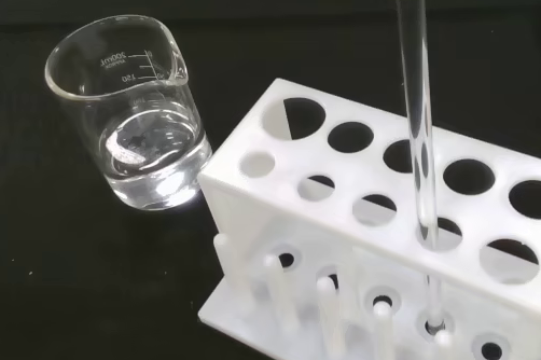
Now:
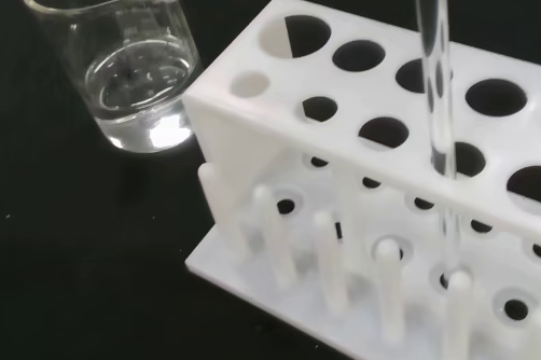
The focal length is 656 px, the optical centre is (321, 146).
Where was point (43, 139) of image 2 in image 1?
[58, 198]
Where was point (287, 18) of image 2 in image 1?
[285, 100]
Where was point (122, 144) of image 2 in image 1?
[131, 202]
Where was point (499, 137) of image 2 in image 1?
[472, 212]
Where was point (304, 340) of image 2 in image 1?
out of view
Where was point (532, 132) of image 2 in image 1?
[500, 208]
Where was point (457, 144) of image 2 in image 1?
[438, 220]
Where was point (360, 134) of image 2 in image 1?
[354, 209]
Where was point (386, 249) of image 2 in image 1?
[380, 311]
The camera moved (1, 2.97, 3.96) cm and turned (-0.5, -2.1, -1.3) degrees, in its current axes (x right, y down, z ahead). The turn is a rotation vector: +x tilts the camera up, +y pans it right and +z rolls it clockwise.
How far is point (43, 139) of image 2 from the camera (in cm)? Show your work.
Same point in image 1: (58, 198)
Lens distortion: small
With the camera's turn undone = (58, 198) rotated by (0.5, 2.1, 1.3) degrees = (85, 186)
Shift in y = 186 - 139 = 47 px
Pixels from centre = 186 - 146 = 40 px
Depth = (focal length · move down - pixels from centre · move ahead) / shift = (656 · 2.97 - 40 · 3.96) / 47 = (1948.32 - 158.4) / 47 = 1789.92 / 47 = 38.1 cm
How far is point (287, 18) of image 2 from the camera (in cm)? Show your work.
Same point in image 1: (285, 100)
Lens distortion: small
With the camera's turn undone = (285, 100) rotated by (0.5, 2.1, 1.3) degrees = (310, 94)
Shift in y = 94 - 18 = 76 px
Pixels from centre = 94 - 146 = -52 px
Depth = (focal length · move down - pixels from centre · move ahead) / shift = (656 · 2.97 - (-52) · 3.96) / 76 = (1948.32 - (-205.92)) / 76 = 2154.24 / 76 = 28.3 cm
